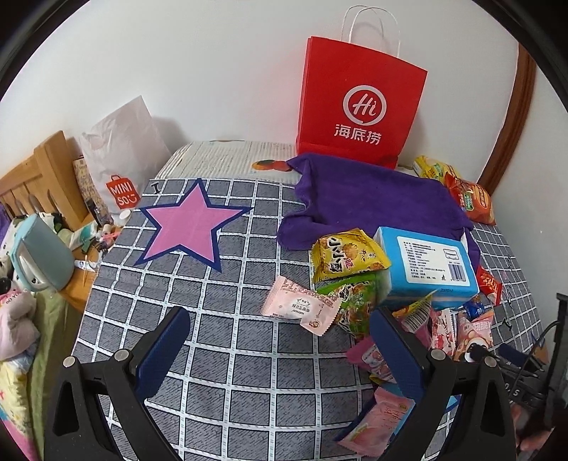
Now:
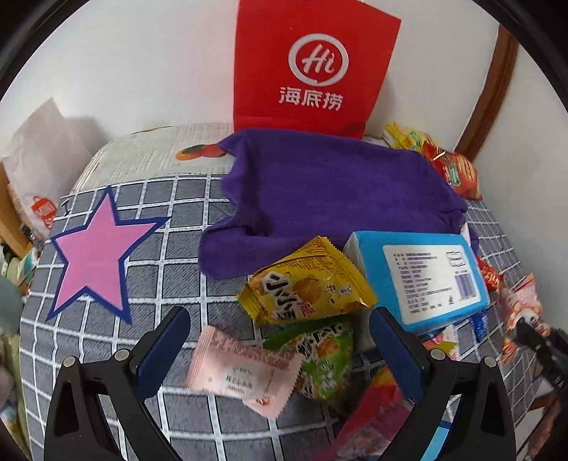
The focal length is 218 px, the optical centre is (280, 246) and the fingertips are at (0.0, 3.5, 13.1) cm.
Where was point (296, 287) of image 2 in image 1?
[344, 248]
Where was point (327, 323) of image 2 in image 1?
[359, 280]
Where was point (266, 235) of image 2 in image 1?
[325, 223]
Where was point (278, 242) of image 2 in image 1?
[332, 228]
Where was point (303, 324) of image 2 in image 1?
[344, 279]
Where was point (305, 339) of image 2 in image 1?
[345, 287]
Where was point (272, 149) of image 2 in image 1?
[327, 171]
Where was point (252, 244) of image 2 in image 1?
[316, 228]
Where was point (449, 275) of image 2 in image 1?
[444, 262]
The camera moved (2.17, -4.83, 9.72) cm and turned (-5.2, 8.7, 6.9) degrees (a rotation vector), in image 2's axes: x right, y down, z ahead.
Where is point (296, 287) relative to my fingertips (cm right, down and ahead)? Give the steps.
In image 1: (344, 248)
Lens distortion: small
Without the rotation = (344, 248) rotated by (5.2, -8.7, -6.9) degrees = (308, 223)
Parallax in y = 223 - 287 = -64 px
Pixels from centre = 223 - 246 = -23 px
Depth = (focal length × move down - pixels from centre × move ahead) / parallax = (218 × (-4.83) - (-23) × 9.72) / (-64) = (-1052.94 - (-223.56)) / (-64) = -829.38 / (-64) = 13.0 cm
Right of the camera = (x - centre x) × depth / focal length = (296 - 280) × 13.0 / 218 = 1.0 cm
Down from the camera = (y - centre y) × depth / focal length = (287 - 246) × 13.0 / 218 = 2.4 cm
From the fingertips = (right, down, depth) - fingertips = (1.0, 2.4, 13.0) - (0.0, 3.5, 13.1) = (1.0, -1.1, -0.1) cm
Between the fingers? yes
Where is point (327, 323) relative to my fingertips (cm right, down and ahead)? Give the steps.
In image 1: (359, 280)
Lens distortion: small
Without the rotation = (359, 280) rotated by (5.2, -8.7, -6.9) degrees = (325, 252)
Parallax in y = 252 - 323 = -71 px
Pixels from centre = 252 - 246 = 6 px
Depth = (focal length × move down - pixels from centre × move ahead) / parallax = (218 × (-4.83) - 6 × 9.72) / (-71) = (-1052.94 - 58.32) / (-71) = -1111.26 / (-71) = 15.7 cm
Right of the camera ≈ 3.6 cm
Down from the camera ≈ 5.9 cm
From the fingertips = (right, down, depth) - fingertips = (3.6, 5.9, 15.7) - (0.0, 3.5, 13.1) = (3.6, 2.4, 2.6) cm
Between the fingers? no
